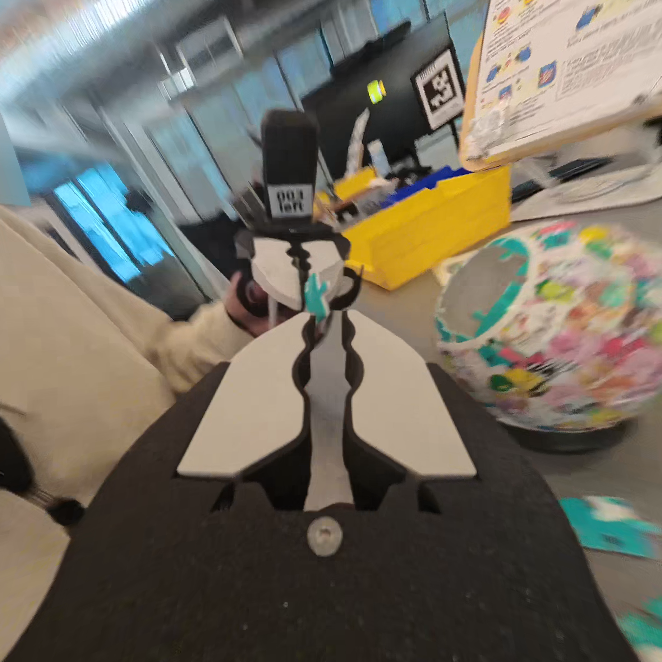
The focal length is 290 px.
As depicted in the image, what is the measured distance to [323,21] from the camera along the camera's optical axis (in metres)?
4.127

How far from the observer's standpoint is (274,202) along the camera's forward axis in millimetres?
261

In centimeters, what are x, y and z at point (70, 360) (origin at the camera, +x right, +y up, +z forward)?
(-23.0, -2.6, 25.3)

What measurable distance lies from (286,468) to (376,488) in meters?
0.023

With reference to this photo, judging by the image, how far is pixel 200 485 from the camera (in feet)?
0.196

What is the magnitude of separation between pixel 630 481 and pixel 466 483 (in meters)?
0.179

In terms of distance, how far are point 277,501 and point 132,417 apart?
0.164 meters

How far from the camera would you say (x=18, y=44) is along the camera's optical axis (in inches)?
93.19

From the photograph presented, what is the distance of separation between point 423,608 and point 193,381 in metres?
0.359

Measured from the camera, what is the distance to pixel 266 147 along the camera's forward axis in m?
0.226

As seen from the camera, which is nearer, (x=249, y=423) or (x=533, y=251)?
(x=249, y=423)

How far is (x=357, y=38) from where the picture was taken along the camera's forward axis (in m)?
4.044

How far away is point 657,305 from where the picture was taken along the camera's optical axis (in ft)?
0.425

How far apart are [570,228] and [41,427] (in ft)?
1.214

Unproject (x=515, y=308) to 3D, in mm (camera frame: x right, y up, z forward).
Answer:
(93, 11, 148)

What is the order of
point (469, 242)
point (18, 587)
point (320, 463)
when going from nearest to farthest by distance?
point (18, 587)
point (320, 463)
point (469, 242)

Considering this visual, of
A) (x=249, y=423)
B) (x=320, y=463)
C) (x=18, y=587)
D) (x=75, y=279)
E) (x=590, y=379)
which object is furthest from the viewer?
(x=75, y=279)

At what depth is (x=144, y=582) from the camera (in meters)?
0.043

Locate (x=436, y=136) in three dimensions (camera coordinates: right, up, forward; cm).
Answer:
(152.7, 281.4, 426.4)

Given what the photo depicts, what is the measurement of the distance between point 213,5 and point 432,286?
4796mm

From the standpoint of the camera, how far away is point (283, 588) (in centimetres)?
4.3

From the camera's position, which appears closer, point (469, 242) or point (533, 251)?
point (533, 251)

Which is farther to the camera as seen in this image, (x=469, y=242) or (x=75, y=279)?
(x=469, y=242)
